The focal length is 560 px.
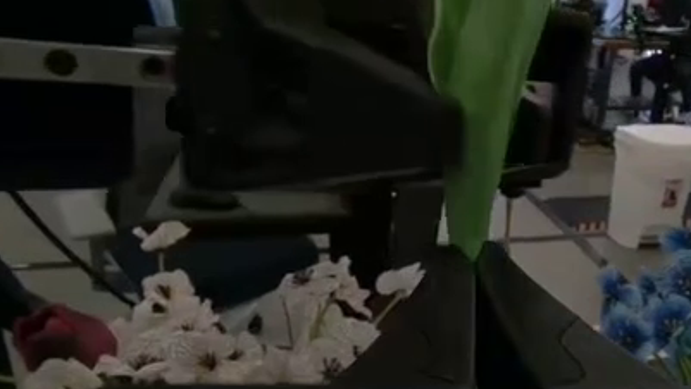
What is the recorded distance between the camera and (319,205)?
1.033 meters

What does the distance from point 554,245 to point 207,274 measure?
2052 mm

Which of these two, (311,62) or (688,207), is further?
(688,207)

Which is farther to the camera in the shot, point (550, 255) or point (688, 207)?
point (688, 207)

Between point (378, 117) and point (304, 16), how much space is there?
4.5 cm

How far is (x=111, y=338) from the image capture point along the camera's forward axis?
276mm

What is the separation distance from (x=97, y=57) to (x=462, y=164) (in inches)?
3.79

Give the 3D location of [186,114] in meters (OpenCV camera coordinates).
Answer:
(-0.039, -0.020, 0.146)

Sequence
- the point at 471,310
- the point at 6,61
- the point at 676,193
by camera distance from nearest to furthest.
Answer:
1. the point at 471,310
2. the point at 6,61
3. the point at 676,193

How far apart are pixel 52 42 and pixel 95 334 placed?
0.549 feet

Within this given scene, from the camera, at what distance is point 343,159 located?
113mm

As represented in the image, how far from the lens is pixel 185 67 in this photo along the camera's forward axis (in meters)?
0.143

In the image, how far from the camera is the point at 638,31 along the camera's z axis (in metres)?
4.477

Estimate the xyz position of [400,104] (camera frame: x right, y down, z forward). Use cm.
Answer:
(1.0, -1.7, 10.2)

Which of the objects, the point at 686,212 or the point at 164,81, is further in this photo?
the point at 686,212

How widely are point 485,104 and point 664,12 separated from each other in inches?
197.72

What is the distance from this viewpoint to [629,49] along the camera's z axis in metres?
4.633

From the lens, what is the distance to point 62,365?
0.252 metres

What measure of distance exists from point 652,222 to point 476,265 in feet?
10.117

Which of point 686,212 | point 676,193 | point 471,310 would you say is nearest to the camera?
point 471,310

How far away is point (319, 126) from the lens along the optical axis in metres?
0.117

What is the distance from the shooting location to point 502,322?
0.248 feet

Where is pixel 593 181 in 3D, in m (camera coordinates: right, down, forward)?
(1.712, -0.087, 3.689)
